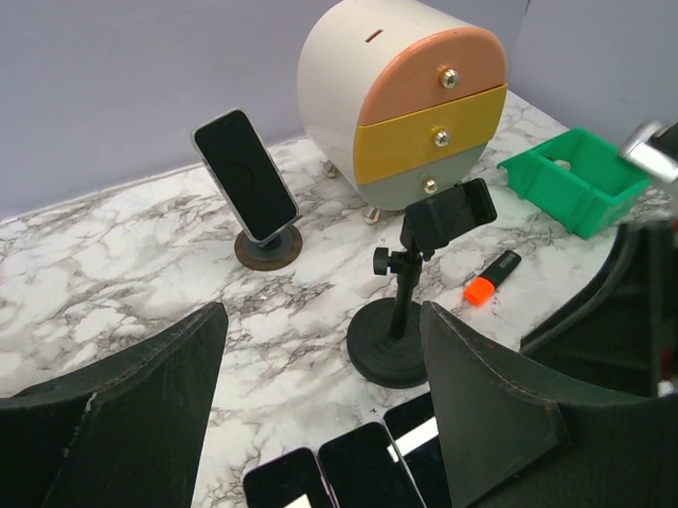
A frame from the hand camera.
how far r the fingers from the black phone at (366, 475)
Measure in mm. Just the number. 297
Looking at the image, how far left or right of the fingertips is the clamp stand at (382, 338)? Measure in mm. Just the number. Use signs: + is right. +52
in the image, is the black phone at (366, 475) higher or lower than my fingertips lower
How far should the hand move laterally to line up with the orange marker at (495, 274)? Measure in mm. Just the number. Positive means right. +202
